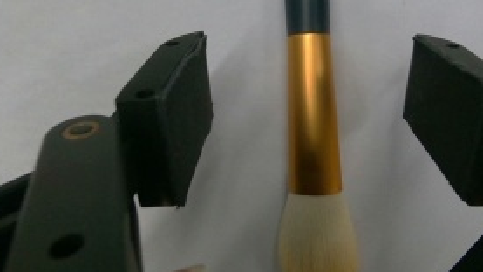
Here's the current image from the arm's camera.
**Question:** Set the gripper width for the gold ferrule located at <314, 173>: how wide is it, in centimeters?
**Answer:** I'd say 1.4 cm.

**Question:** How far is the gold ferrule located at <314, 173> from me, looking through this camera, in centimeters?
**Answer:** It's roughly 11.4 cm from the lens.

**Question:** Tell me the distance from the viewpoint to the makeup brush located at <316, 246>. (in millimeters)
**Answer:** Somewhere near 113 mm.

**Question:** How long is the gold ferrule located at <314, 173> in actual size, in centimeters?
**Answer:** Somewhere around 4.8 cm.

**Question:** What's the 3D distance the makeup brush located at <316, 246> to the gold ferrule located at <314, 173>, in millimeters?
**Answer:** Around 22 mm.

